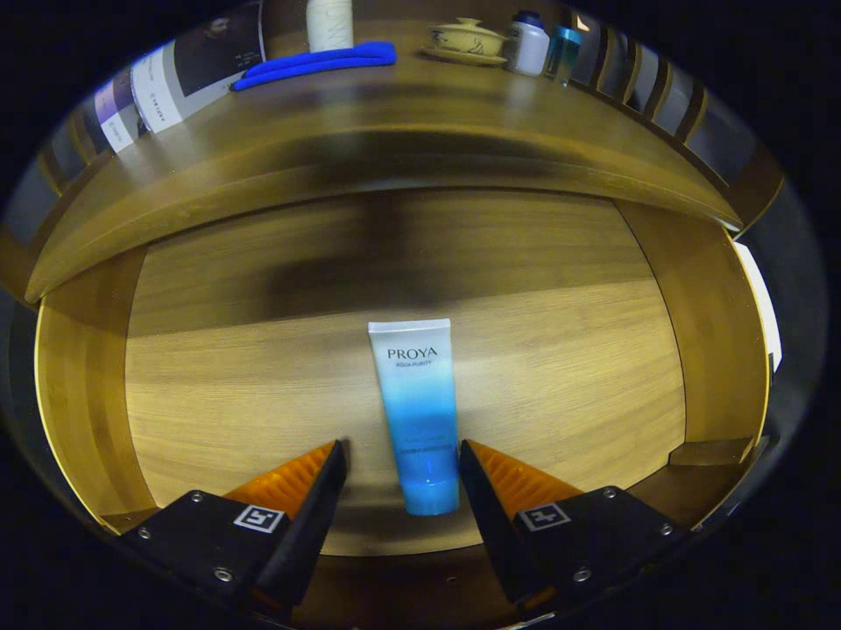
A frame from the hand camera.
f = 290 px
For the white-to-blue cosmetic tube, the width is 3.7 centimeters.
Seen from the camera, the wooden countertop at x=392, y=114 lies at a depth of 8.0 centimeters.
